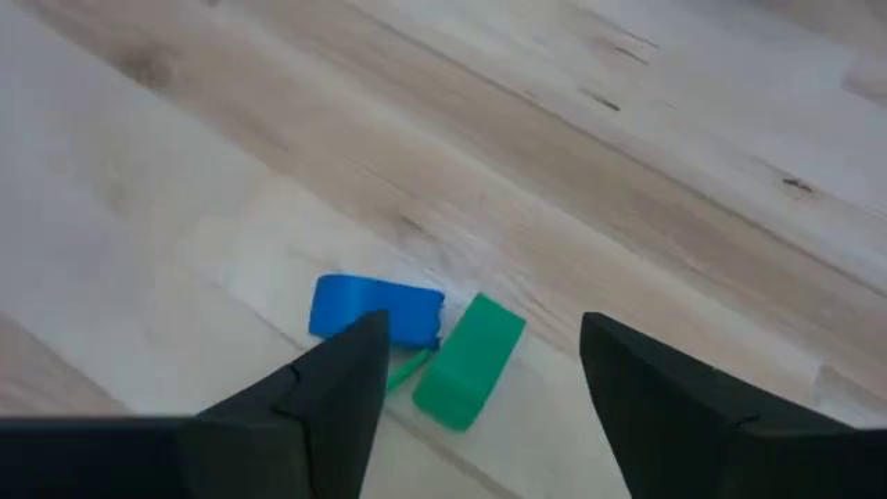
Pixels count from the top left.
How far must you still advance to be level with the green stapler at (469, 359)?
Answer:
0.9 centimeters from the fingertips.
